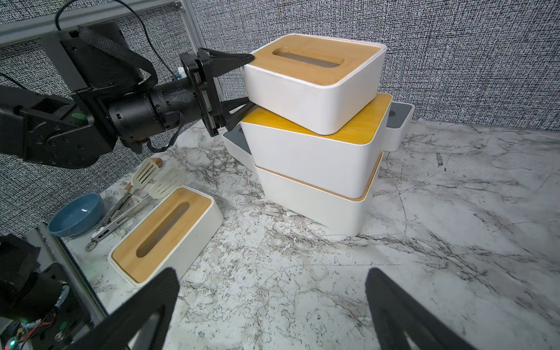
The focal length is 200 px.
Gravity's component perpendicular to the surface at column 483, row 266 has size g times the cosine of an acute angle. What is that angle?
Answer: About 0 degrees.
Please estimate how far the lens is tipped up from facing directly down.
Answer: About 48 degrees.
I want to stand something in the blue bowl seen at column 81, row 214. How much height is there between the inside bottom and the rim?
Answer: About 1.1 inches.
